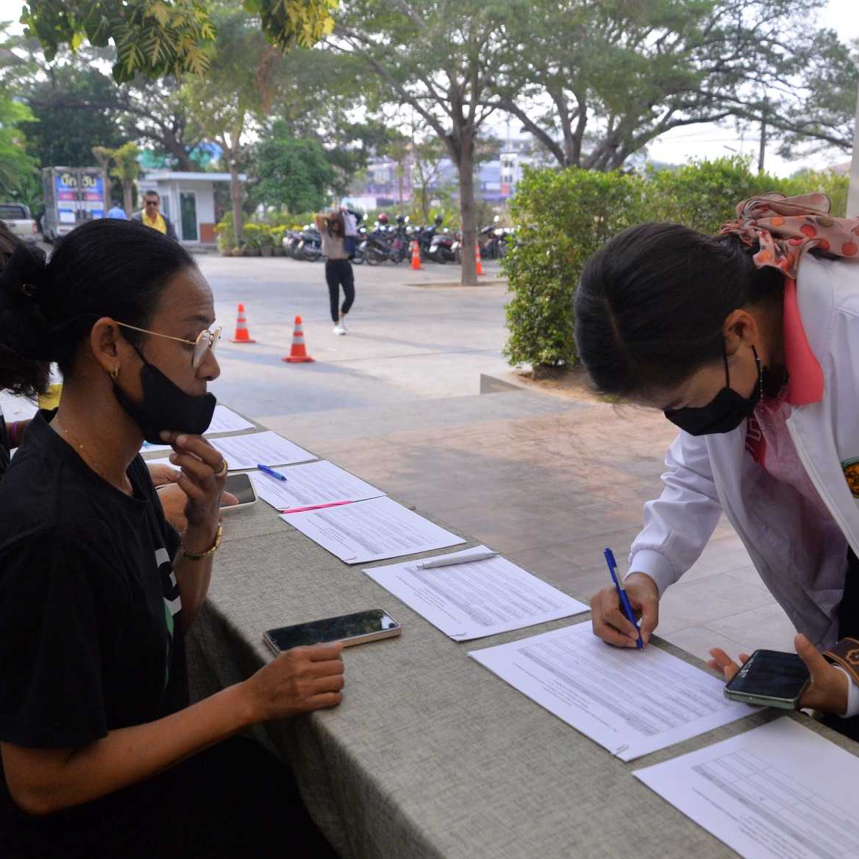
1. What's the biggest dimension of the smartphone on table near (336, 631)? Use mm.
147 mm
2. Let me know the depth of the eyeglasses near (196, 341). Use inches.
52.0 in
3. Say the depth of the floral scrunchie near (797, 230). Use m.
1.299 m
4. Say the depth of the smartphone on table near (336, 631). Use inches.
55.0 in
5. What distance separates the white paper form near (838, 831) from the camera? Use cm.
105.0 cm
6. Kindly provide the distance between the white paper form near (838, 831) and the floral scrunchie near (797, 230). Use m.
0.600 m
